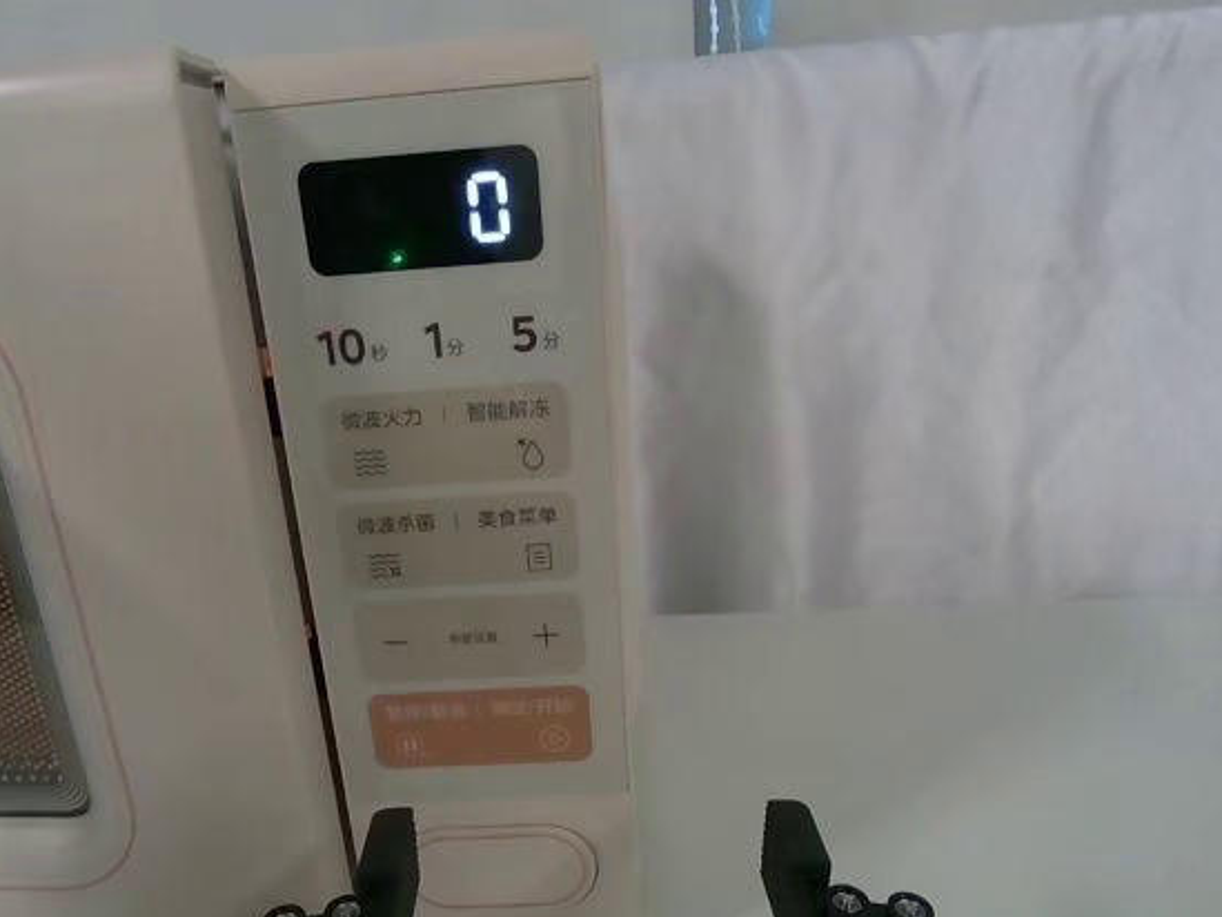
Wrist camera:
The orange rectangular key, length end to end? I make the orange rectangular key about 5.9 centimetres.
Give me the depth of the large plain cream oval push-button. Roughly 25.0 centimetres from the viewpoint.
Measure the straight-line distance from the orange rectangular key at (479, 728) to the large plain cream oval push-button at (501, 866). Straight line: 4.6 centimetres.
